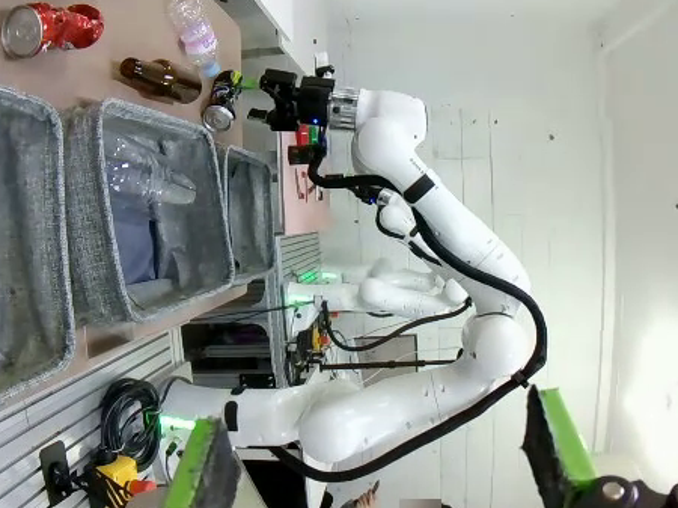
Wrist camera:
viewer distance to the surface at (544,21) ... 9.9ft.
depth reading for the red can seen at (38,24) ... 1.3ft.
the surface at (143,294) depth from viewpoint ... 2.1ft.
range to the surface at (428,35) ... 10.2ft.
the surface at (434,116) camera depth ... 10.4ft.
